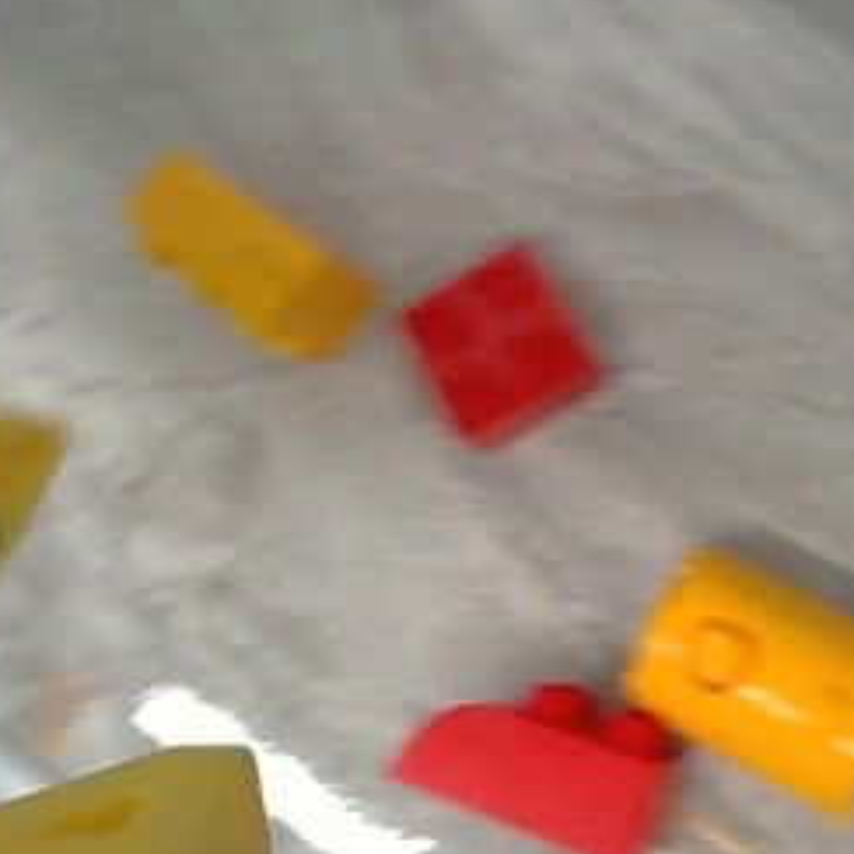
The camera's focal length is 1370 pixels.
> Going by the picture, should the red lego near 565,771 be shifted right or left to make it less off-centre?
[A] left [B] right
A
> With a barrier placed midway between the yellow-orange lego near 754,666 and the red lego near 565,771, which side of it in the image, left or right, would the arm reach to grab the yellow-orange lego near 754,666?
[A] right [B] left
A
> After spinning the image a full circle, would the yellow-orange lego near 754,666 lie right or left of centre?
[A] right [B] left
A
